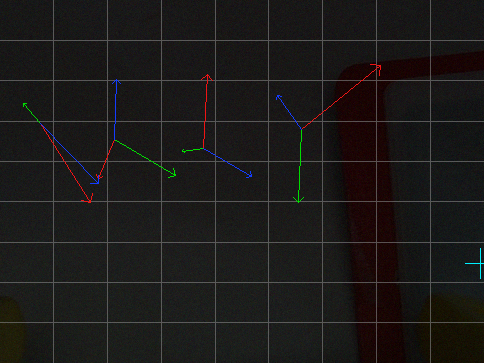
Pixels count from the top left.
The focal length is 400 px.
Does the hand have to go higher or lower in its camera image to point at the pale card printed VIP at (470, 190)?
up
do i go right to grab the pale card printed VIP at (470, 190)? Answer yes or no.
yes
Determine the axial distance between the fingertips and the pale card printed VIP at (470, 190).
18 millimeters
